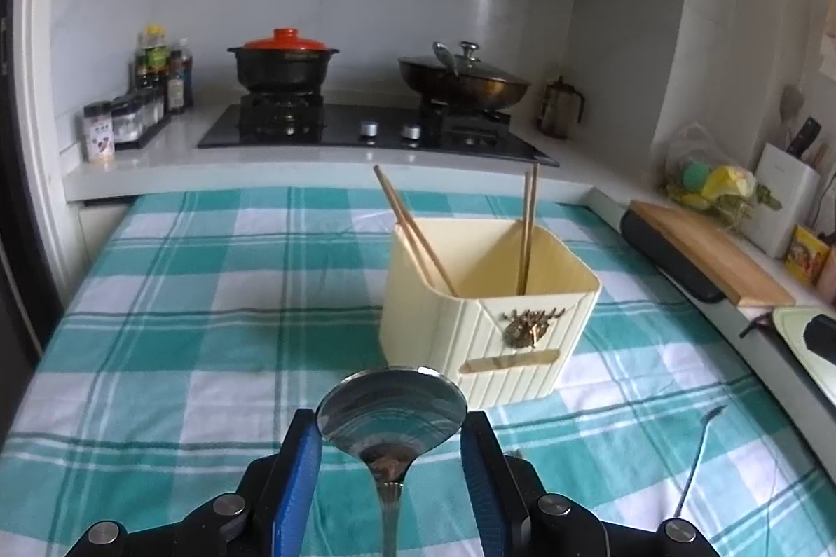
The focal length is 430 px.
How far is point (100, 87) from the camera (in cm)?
67.6
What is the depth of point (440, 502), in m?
0.30
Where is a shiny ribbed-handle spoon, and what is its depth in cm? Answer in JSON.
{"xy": [385, 416], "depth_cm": 13.0}
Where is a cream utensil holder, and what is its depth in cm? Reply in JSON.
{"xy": [502, 343], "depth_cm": 32.7}
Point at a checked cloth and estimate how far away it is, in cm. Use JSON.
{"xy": [222, 308], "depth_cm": 44.7}
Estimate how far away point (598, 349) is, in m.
0.46
